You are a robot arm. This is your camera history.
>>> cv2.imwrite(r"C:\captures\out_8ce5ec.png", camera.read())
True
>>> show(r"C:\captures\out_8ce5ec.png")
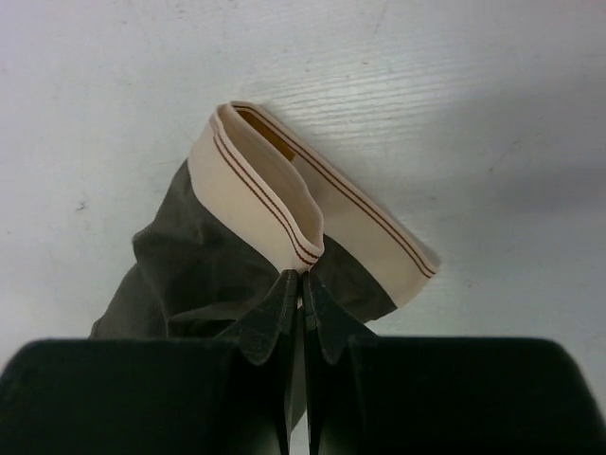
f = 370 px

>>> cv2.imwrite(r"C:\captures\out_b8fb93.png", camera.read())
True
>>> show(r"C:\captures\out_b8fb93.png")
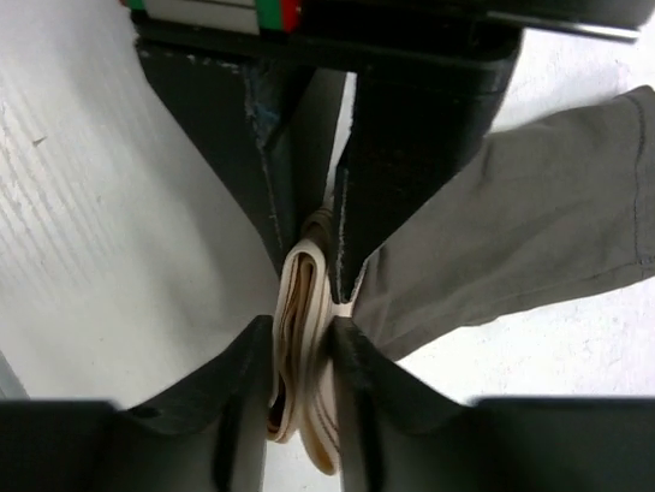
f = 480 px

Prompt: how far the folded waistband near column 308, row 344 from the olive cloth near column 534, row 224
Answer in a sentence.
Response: In the real scene, the folded waistband near column 308, row 344 and the olive cloth near column 534, row 224 are separated by 5.5 inches, point to point.

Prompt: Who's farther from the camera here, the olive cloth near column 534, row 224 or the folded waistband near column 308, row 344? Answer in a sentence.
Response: Looking at the olive cloth near column 534, row 224 and the folded waistband near column 308, row 344, the one further back is the olive cloth.

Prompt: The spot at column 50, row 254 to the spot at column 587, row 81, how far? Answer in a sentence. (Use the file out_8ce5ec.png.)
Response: The spot at column 587, row 81 lies at a distance from the spot at column 50, row 254 of about 16.4 inches.

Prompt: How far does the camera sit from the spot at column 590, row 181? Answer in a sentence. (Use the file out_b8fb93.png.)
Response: The depth at the spot at column 590, row 181 is 8.9 inches.

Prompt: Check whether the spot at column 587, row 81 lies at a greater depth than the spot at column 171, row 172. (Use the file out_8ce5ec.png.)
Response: No.

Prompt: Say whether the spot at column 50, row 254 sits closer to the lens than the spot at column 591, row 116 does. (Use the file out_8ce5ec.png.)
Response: No.

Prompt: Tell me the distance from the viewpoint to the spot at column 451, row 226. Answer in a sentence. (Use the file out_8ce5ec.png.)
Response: Measured from the camera, the spot at column 451, row 226 is 8.6 inches away.

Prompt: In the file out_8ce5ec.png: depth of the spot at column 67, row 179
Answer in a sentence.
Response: The distance from the camera to the spot at column 67, row 179 comes out to 12.3 inches.

